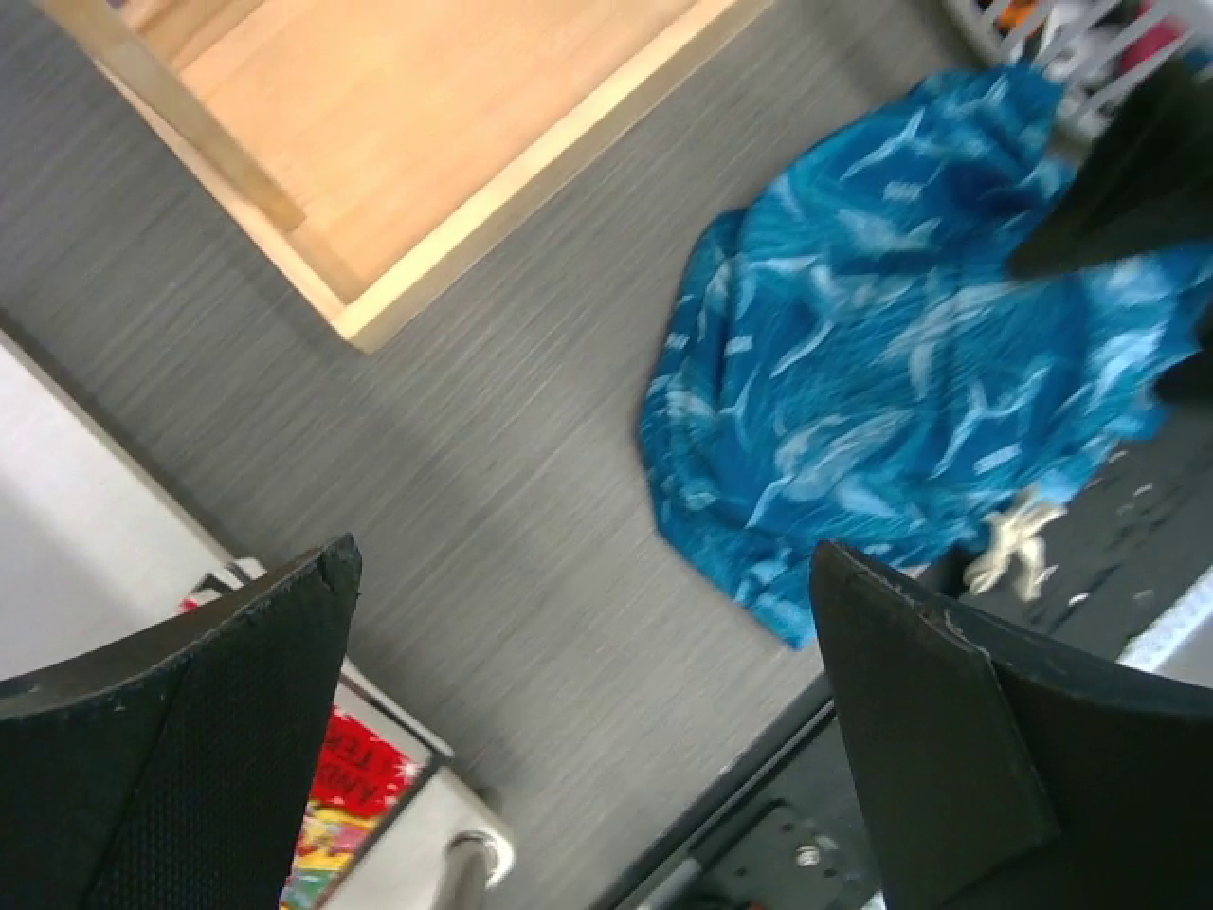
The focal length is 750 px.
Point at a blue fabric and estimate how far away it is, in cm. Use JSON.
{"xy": [861, 387], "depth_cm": 42.3}
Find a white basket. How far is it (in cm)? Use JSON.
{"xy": [1071, 55], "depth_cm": 48.8}
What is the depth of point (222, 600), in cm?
10.9
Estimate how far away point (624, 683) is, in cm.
48.3
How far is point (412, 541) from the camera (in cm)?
48.1
